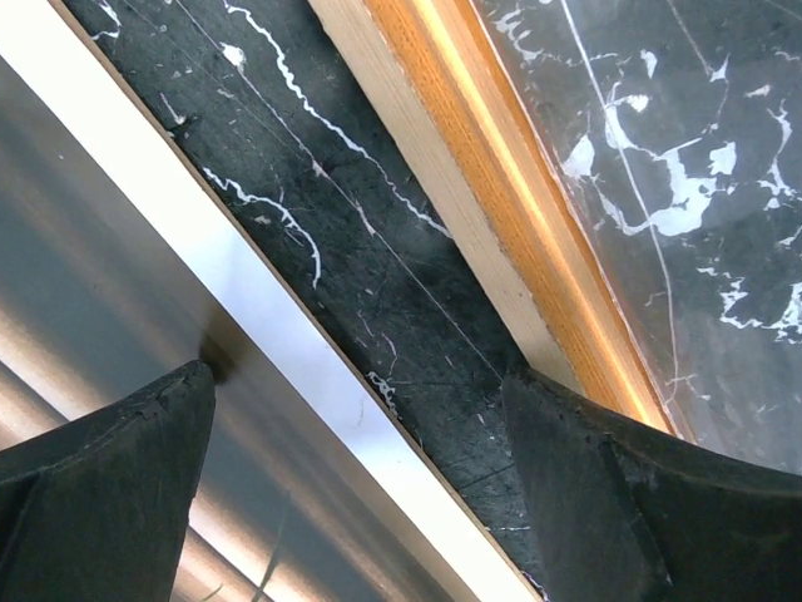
### Please say distance from gripper finger tip until the pane at pixel (x=712, y=107).
Estimated at 10.7cm.

